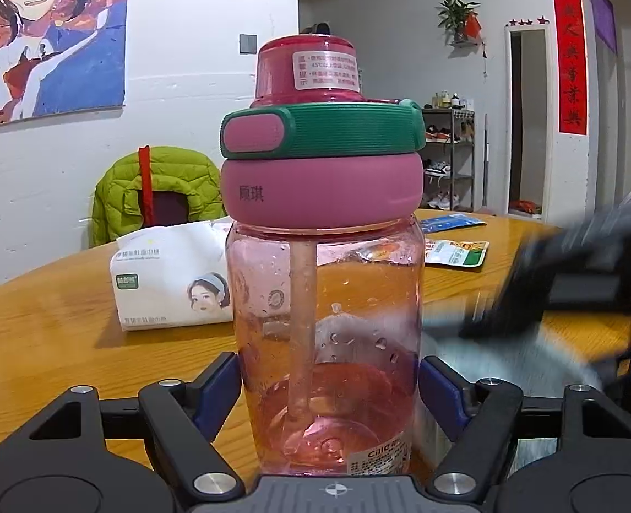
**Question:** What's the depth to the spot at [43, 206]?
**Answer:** around 1.276 m

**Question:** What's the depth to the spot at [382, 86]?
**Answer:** around 3.385 m

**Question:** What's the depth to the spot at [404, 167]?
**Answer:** around 0.100 m

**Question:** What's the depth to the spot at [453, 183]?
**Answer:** around 2.890 m

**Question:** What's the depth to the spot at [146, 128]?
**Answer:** around 1.460 m

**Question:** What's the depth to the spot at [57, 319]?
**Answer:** around 0.371 m

